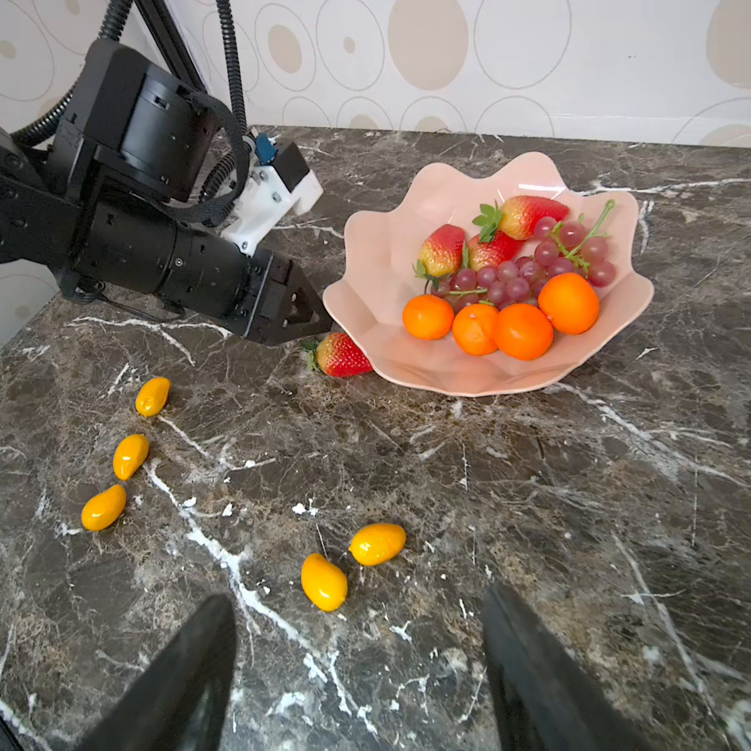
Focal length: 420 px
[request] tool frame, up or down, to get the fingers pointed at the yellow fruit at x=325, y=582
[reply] down
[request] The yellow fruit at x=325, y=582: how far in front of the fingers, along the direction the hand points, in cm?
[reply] 12.9 cm
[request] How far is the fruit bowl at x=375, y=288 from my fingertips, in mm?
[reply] 326 mm
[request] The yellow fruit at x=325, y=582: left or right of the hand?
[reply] left
